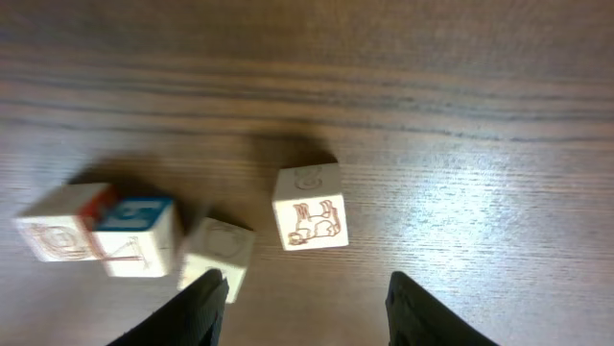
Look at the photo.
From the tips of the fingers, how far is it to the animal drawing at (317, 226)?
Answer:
~46mm
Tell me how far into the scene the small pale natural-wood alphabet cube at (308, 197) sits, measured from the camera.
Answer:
~133mm
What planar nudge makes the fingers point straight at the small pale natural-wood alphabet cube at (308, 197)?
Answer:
right: 2mm, up: 6mm
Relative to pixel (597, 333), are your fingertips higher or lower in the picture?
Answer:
higher
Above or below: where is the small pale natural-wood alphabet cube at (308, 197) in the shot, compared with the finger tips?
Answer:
above
